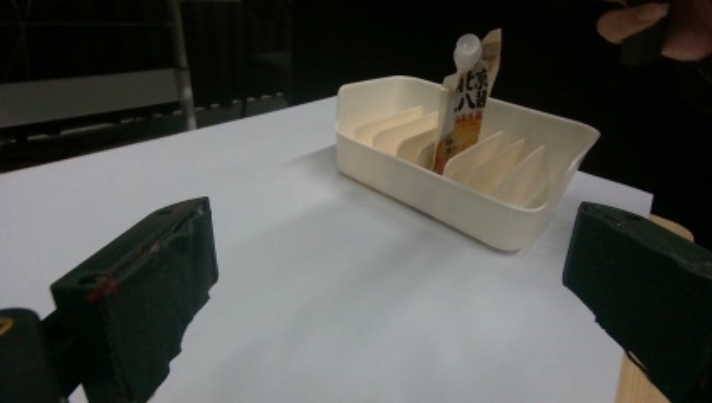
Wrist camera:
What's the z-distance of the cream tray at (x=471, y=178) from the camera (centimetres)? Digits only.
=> 32
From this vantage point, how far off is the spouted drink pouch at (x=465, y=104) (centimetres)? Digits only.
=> 33
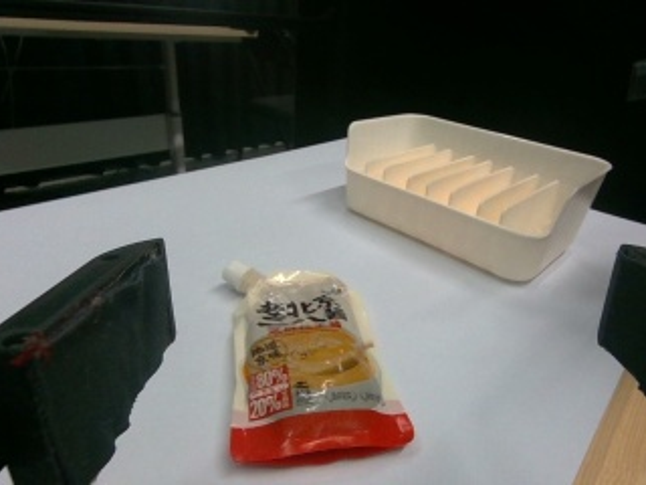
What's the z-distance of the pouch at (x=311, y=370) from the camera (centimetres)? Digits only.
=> 24
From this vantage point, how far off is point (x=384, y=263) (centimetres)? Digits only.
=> 39
